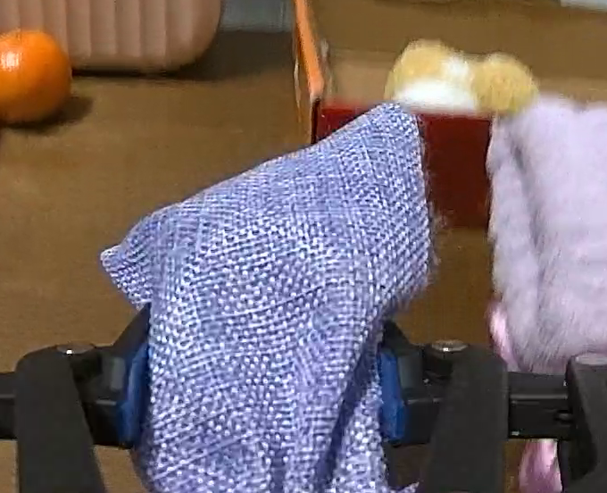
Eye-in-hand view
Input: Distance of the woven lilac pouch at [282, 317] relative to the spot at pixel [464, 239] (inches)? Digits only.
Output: 9.1
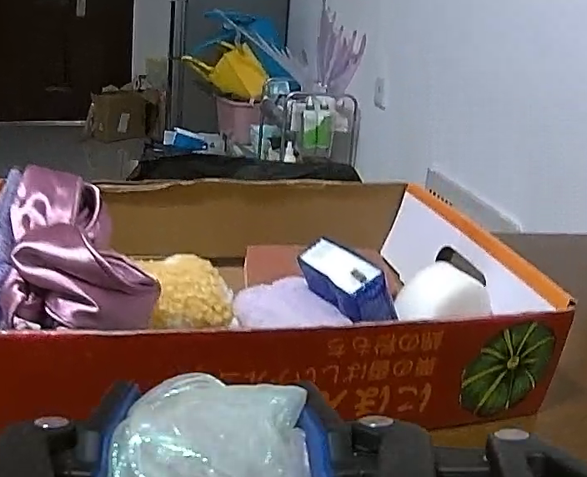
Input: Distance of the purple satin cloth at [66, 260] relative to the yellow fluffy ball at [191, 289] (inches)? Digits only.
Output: 3.8
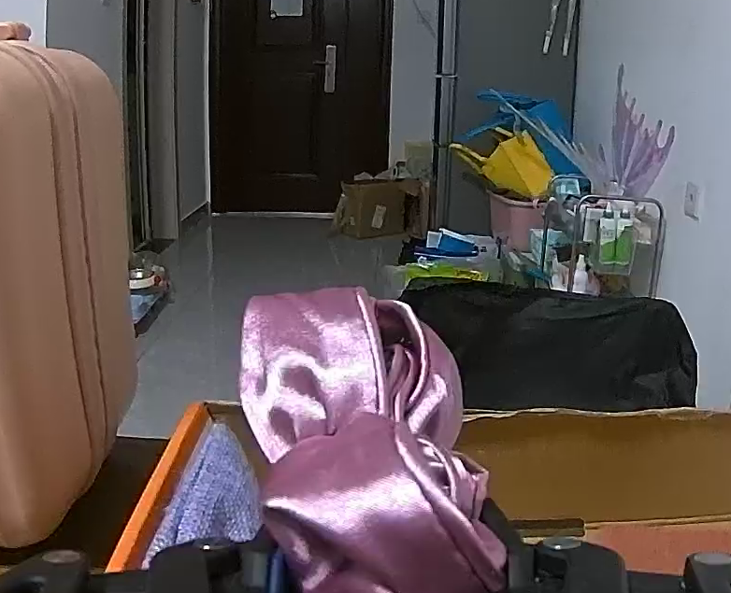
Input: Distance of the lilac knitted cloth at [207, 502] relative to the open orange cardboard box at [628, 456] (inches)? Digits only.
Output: 8.3
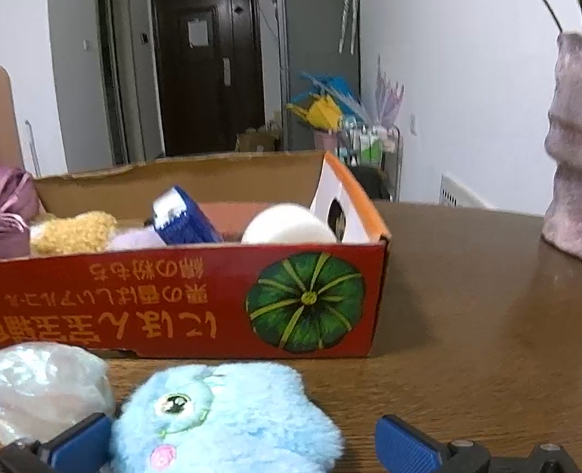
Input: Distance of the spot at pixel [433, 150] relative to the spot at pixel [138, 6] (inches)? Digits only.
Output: 145.3
